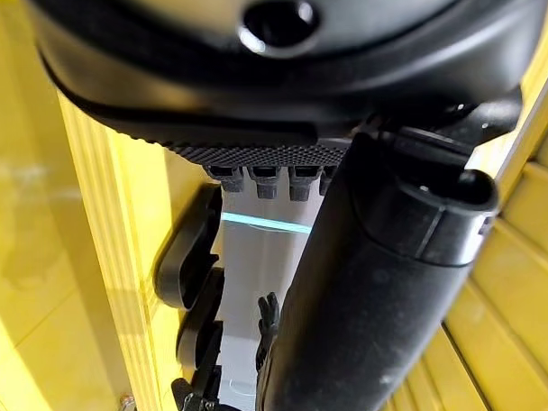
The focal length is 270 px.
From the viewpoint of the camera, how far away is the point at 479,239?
55 millimetres

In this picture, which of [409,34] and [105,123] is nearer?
[409,34]

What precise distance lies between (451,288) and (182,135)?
75 mm

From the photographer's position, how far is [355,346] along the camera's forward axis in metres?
0.075

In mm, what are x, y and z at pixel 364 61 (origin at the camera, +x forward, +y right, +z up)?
(45, 15, 24)

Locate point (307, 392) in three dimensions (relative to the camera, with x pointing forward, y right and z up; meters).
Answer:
(0.083, 0.011, -0.059)

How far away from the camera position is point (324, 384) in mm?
80

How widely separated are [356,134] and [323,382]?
7.2cm

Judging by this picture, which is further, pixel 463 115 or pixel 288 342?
pixel 288 342

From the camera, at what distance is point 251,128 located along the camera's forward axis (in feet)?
0.208

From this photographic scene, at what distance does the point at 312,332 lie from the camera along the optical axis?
0.077 meters

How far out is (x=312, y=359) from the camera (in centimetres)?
7.8

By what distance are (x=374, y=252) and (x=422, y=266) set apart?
11mm

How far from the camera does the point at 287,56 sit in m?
0.048

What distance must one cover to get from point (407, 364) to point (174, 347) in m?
0.540

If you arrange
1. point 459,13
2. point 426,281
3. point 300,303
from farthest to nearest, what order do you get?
1. point 300,303
2. point 426,281
3. point 459,13

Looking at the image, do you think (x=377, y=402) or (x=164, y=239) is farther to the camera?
(x=164, y=239)

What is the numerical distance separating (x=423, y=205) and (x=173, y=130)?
0.059 meters

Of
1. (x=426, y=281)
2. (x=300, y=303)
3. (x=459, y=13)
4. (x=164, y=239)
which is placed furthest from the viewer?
(x=164, y=239)

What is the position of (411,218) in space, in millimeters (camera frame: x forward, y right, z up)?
(54, 28, -3)

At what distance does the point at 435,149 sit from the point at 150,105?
0.061m

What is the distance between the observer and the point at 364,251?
0.200ft

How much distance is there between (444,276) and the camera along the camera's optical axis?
5.9 centimetres
